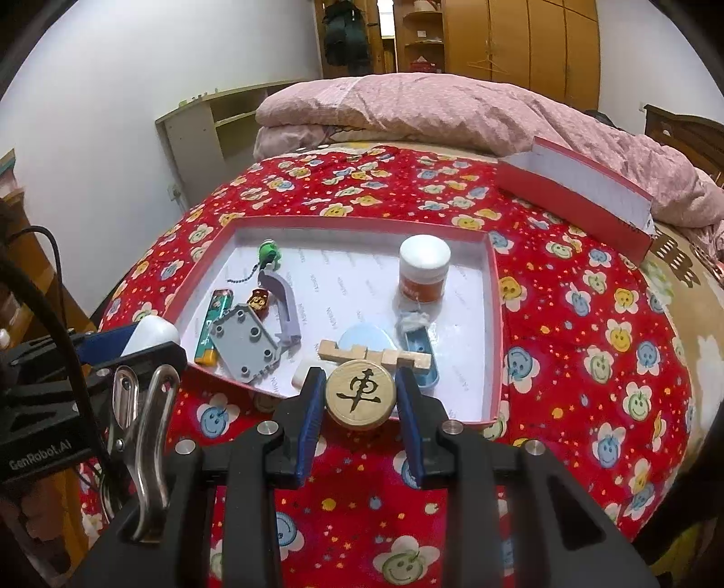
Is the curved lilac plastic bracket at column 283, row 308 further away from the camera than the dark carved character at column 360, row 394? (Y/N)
Y.
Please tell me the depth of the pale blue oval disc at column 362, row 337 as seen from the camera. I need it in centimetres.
20.4 centimetres.
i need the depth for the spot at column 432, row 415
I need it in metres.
0.088 metres.
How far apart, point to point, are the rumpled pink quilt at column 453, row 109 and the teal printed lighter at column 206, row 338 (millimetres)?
742 millimetres.
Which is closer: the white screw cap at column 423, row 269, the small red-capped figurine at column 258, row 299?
The white screw cap.
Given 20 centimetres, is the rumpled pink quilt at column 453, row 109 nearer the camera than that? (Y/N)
N.
